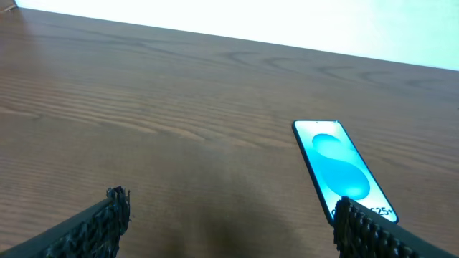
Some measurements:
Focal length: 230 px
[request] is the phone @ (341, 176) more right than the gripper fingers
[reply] yes
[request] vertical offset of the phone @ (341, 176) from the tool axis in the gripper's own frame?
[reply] down 3.8 in
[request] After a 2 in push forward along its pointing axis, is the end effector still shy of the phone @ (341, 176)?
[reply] yes
